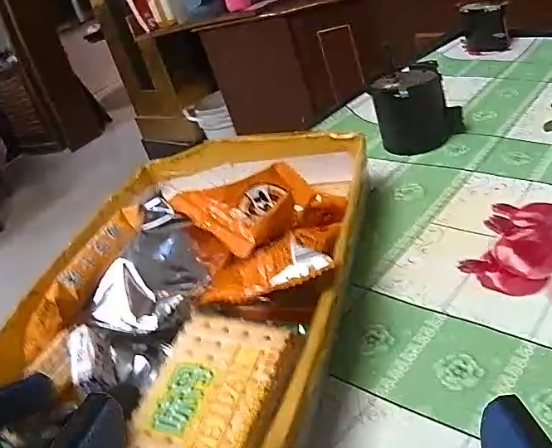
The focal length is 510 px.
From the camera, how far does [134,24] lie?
75.04 inches

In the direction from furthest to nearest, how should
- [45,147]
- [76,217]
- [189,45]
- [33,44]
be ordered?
[45,147], [33,44], [76,217], [189,45]

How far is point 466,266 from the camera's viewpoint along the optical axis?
0.888 ft

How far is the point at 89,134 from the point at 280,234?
12.444 ft

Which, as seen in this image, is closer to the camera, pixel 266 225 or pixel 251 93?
pixel 266 225

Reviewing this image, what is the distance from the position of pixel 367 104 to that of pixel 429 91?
0.401 ft

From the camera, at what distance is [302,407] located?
0.583 ft

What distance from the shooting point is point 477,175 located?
345 mm

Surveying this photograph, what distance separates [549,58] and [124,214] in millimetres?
485

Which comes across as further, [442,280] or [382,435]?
[442,280]

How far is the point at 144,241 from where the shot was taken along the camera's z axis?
0.28 m

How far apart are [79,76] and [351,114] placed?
3.87 meters

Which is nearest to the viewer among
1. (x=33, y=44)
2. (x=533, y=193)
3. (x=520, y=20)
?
(x=533, y=193)

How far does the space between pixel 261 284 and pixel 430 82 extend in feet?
0.79

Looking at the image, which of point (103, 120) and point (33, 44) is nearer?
point (33, 44)

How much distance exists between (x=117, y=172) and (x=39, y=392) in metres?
2.79

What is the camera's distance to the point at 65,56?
3.51m

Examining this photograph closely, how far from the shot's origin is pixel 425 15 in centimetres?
130.4

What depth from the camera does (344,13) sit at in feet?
4.69

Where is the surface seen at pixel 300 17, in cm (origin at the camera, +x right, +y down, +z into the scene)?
(6.9, -62.1, 144.5)

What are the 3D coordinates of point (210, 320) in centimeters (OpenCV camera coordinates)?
(-2.9, 4.2, 21.9)

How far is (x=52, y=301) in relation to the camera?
24.0cm

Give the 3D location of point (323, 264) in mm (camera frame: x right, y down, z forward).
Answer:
(20, 17, 215)
